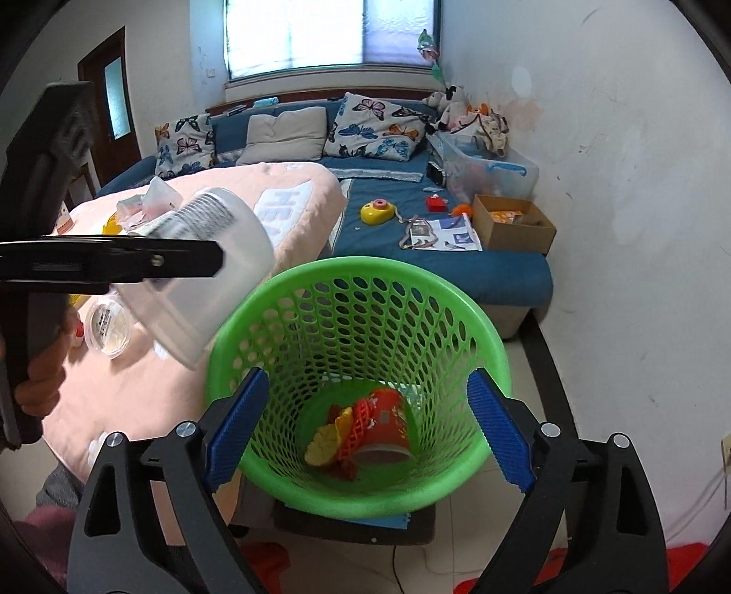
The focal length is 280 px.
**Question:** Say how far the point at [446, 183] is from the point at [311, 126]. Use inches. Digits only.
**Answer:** 41.5

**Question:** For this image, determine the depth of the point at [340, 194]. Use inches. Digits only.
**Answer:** 22.2

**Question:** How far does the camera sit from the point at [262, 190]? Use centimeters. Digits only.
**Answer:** 48.9

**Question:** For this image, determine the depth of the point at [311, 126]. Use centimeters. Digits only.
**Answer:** 161.6

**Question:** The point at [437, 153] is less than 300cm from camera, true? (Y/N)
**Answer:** Y

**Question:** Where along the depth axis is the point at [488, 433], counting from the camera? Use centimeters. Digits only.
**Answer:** 8.7

